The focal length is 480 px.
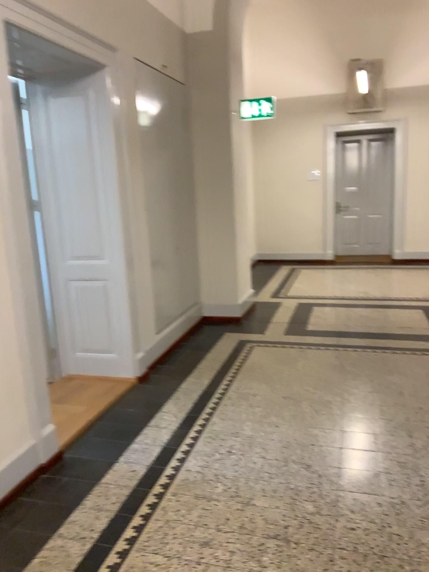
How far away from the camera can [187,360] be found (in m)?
4.20

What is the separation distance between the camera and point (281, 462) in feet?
8.51

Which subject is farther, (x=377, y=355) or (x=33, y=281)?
(x=377, y=355)

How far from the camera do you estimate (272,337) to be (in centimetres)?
465

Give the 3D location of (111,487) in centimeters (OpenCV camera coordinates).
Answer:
(-53, 104, 244)

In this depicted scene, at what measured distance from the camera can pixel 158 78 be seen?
4.28m

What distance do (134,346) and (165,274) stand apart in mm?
963

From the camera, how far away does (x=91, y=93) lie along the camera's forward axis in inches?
132

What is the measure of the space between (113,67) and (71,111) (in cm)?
44

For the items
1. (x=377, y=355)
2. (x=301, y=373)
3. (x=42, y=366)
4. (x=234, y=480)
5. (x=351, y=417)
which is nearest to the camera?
(x=234, y=480)

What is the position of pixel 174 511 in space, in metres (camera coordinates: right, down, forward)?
(-0.19, 1.06, 2.23)

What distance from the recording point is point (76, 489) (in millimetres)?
2445

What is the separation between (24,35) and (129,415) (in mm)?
2345

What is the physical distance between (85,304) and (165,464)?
1.61m

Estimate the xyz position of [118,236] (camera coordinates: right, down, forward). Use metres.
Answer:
(-0.72, -0.35, 3.57)

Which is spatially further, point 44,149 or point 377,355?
point 377,355

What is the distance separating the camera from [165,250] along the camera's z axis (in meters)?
4.48

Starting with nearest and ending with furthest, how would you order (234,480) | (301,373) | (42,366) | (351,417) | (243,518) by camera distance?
(243,518) → (234,480) → (42,366) → (351,417) → (301,373)

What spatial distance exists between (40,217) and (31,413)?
1.69 m

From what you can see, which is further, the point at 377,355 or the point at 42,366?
the point at 377,355

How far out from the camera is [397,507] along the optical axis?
2.20m

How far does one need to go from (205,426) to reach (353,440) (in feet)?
2.94

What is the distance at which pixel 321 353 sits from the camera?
4.20 metres
